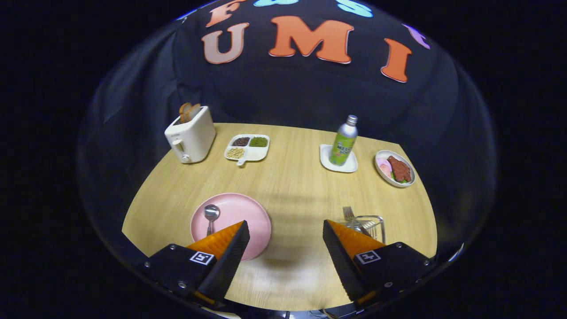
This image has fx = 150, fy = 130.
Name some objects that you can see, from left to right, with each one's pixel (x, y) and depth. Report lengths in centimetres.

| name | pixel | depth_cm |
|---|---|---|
| white toaster | [191, 141] | 38.7 |
| metal spoon | [211, 212] | 31.3 |
| pink plate | [234, 208] | 33.7 |
| white divided dish | [251, 153] | 48.7 |
| green bottle | [346, 135] | 38.3 |
| metal fork | [348, 215] | 33.8 |
| white divided dish | [351, 165] | 47.5 |
| brown meat piece | [401, 172] | 41.7 |

